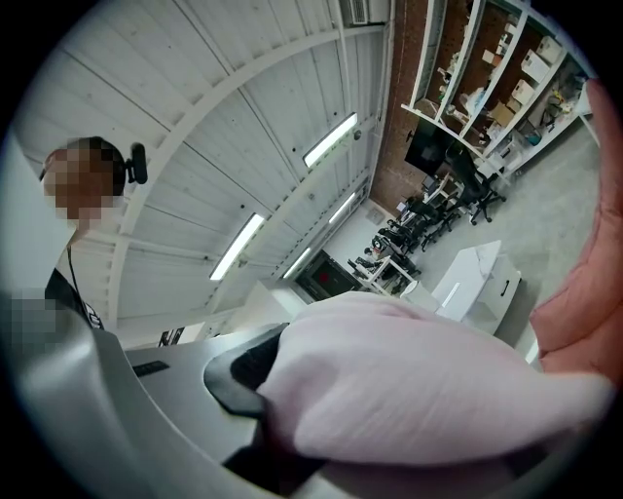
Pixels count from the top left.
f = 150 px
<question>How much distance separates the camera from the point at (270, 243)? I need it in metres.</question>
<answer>Close to 3.555 metres.</answer>
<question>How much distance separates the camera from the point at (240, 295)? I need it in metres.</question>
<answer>Close to 3.984 metres.</answer>
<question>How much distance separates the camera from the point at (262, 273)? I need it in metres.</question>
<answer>Close to 4.316 metres.</answer>
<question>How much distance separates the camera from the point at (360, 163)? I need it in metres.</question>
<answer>Close to 4.193 metres.</answer>
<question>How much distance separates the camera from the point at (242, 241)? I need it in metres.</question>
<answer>Close to 2.074 metres.</answer>
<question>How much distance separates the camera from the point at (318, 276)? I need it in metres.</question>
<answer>Close to 5.257 metres.</answer>
